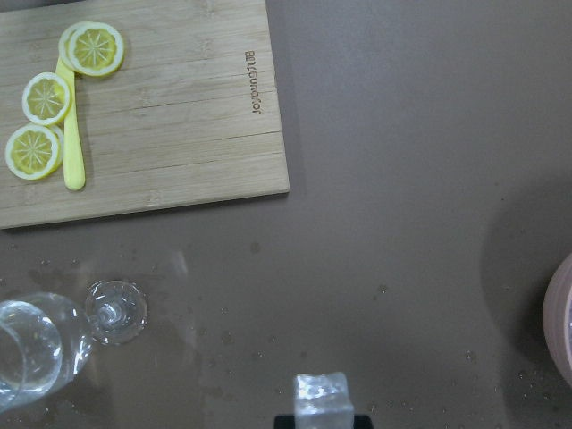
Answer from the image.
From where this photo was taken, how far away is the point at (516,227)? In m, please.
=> Maybe 0.439 meters.
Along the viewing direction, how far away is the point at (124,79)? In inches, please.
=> It's about 17.6 inches away.
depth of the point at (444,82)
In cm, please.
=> Its depth is about 45.3 centimeters.
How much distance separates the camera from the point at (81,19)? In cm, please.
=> 45.4 centimeters or so.
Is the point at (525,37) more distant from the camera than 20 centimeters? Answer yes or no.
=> Yes.
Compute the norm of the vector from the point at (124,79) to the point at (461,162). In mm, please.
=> approx 375 millimeters
